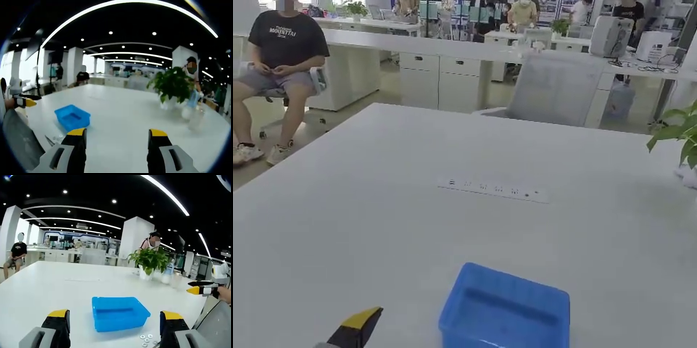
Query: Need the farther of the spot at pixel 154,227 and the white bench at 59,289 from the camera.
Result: the spot at pixel 154,227
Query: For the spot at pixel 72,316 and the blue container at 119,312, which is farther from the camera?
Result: the blue container at 119,312
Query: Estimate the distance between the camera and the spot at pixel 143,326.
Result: 23.2 cm
